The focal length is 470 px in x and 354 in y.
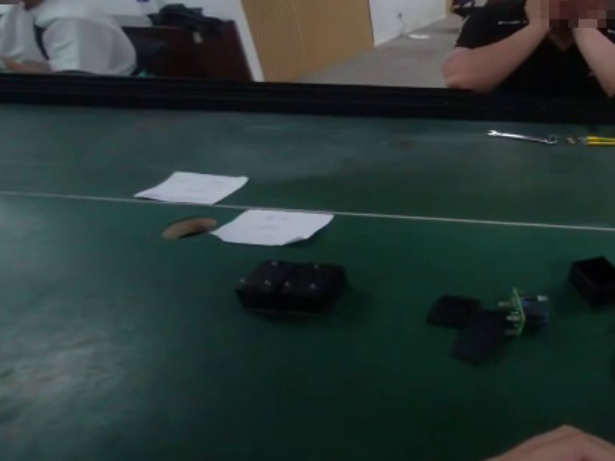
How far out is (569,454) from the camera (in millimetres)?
217

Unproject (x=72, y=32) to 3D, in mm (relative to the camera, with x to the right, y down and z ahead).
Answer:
(-624, -751, 1579)

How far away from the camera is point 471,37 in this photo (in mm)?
925

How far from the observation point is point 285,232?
558mm

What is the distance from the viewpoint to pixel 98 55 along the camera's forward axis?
164.4cm

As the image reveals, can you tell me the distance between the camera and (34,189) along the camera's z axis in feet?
2.524

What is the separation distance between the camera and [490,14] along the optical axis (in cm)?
88.0

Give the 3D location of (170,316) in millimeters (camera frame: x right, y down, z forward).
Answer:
(-99, 89, 489)

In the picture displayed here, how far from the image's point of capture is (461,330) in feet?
1.283

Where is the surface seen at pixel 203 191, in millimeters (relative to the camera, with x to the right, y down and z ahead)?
(-119, -69, 688)

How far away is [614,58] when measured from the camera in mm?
719

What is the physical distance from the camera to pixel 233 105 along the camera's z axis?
932 mm

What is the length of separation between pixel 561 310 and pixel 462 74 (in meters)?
0.695
